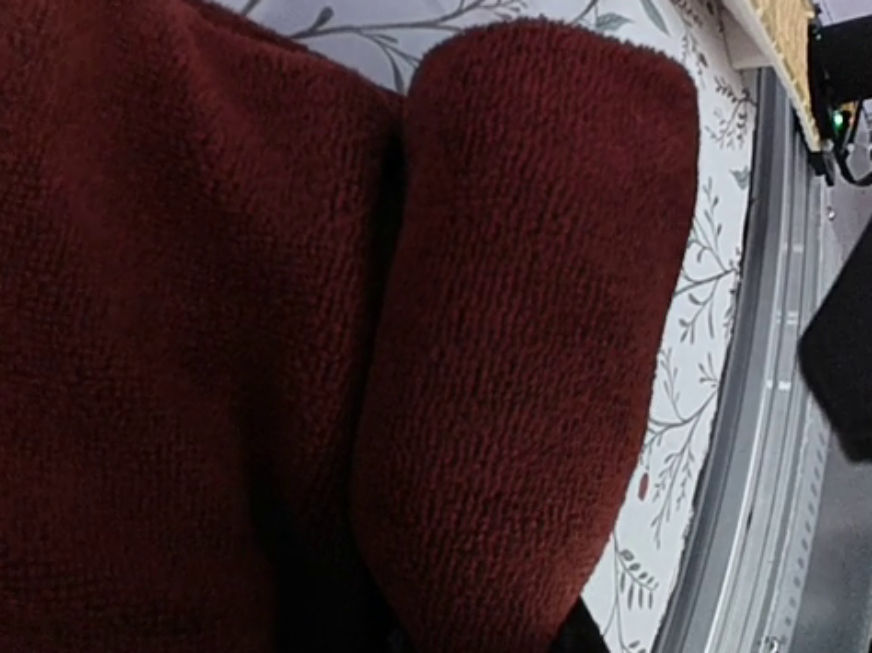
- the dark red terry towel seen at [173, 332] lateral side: left
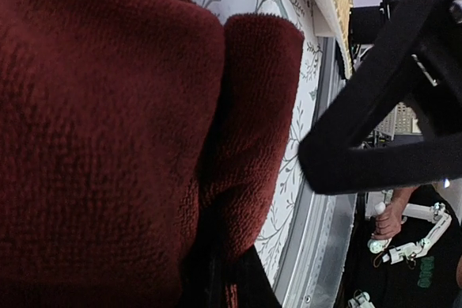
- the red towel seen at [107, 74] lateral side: left
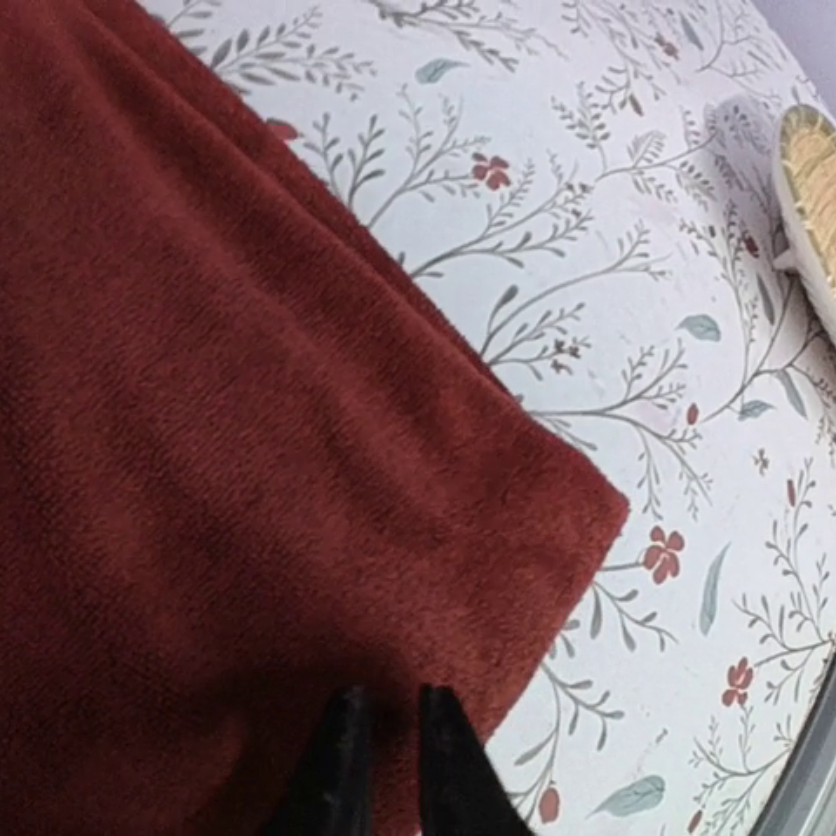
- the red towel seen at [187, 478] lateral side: left
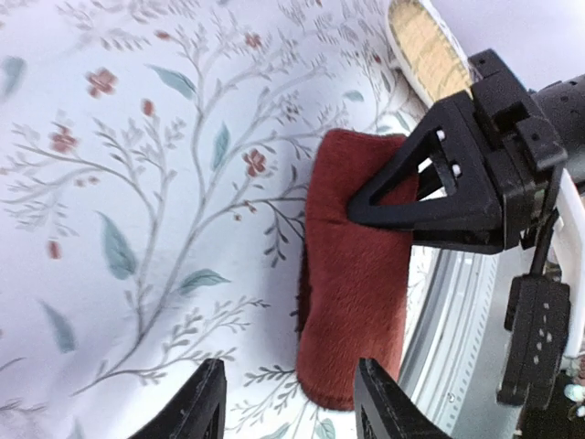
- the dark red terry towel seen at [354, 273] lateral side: right
